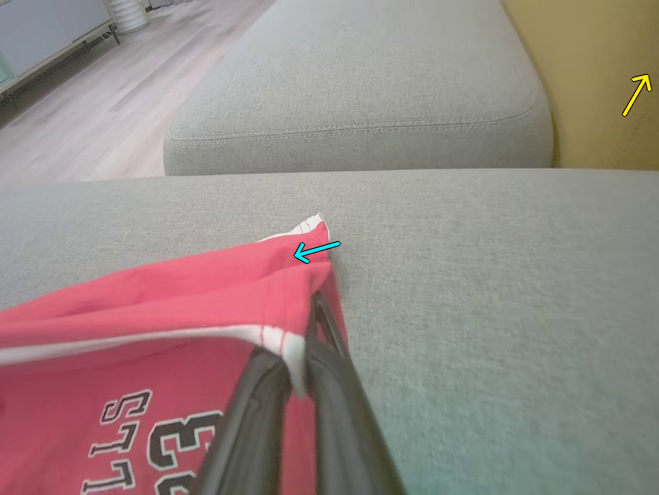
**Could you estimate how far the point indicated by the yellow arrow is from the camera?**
Roughly 32.3 cm.

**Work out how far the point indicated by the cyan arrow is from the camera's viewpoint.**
Roughly 19.1 cm.

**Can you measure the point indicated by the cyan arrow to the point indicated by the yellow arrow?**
Roughly 36.3 cm.

